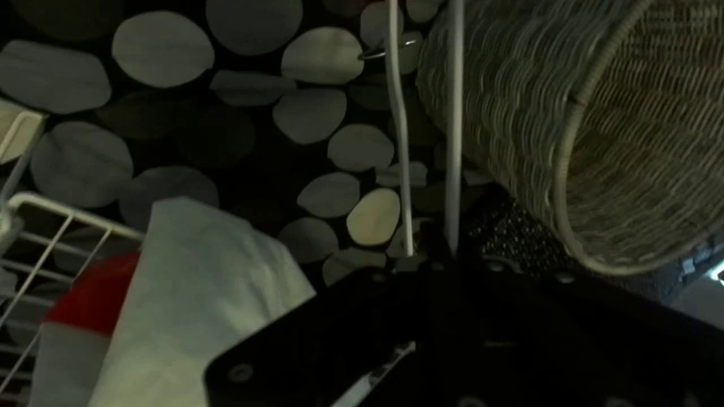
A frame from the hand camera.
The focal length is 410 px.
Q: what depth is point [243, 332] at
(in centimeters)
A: 24.7 centimeters.
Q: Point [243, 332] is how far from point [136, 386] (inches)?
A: 2.5 inches.
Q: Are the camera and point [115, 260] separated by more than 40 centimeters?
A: No.
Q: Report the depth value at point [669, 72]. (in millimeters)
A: 408 millimeters.
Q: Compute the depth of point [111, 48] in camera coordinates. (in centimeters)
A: 36.7 centimeters.
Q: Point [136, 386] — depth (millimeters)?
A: 194 millimeters.
